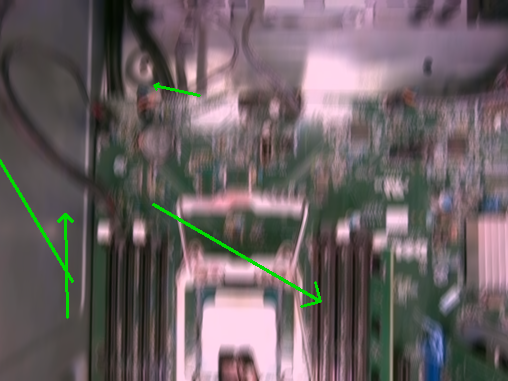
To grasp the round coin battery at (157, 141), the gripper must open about 0.022 m.
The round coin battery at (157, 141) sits 0.219 m from the camera.
